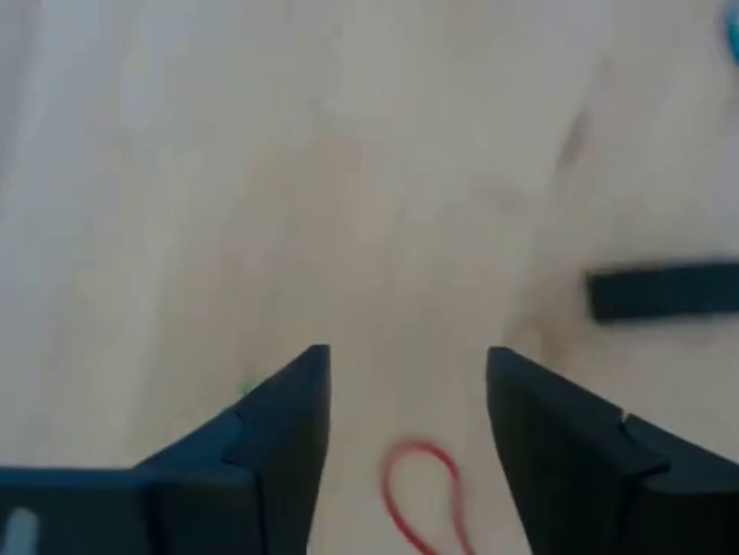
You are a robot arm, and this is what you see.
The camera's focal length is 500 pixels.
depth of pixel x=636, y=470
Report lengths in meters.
0.059
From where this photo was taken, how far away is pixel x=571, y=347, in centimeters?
18.8
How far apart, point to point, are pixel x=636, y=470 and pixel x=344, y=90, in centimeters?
17.7
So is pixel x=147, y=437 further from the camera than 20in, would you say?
No
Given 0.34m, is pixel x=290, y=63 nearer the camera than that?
Yes
